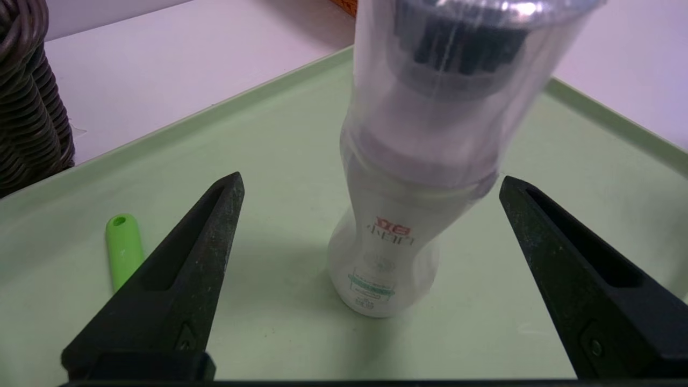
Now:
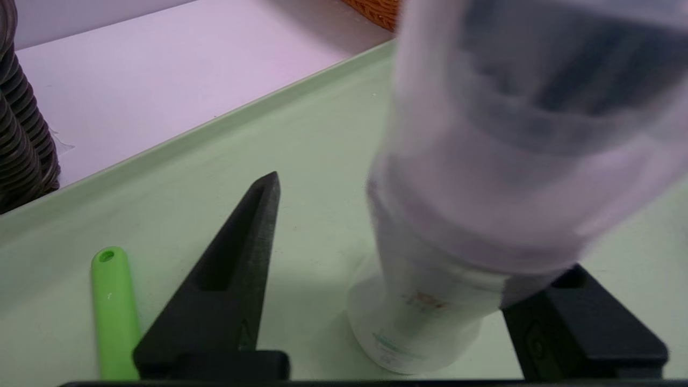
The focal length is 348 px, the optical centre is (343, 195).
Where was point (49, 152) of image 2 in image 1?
[66, 134]
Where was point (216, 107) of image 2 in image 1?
[213, 96]
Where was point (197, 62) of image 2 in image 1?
[195, 56]
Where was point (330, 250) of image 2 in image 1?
[313, 217]
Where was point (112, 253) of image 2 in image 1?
[123, 219]
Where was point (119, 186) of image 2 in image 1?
[128, 164]
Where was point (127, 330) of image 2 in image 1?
hidden
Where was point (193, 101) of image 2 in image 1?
[192, 91]
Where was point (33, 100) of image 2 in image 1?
[55, 87]
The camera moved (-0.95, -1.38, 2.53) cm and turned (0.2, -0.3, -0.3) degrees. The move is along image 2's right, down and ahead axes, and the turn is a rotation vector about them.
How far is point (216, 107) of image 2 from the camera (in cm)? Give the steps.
In image 1: (213, 96)
Lens distortion: small
Corrected for the turn = (213, 96) rotated by (-0.2, 0.3, 0.3) degrees = (216, 97)
Parallax in y = 97 - 107 = -10 px
Pixels from centre = 97 - 195 = -98 px
Depth = (focal length · move down - pixels from centre · move ahead) / parallax = (348 · (-1.38) - (-98) · 2.53) / (-10) = (-480.24 - (-247.94)) / (-10) = -232.3 / (-10) = 23.2 cm
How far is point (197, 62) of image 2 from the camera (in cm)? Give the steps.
In image 1: (195, 56)
Lens distortion: small
Corrected for the turn = (195, 56) rotated by (-0.2, 0.3, 0.3) degrees = (198, 57)
Parallax in y = 57 - 62 = -5 px, too small to triangulate
Depth ≈ 25.8 cm
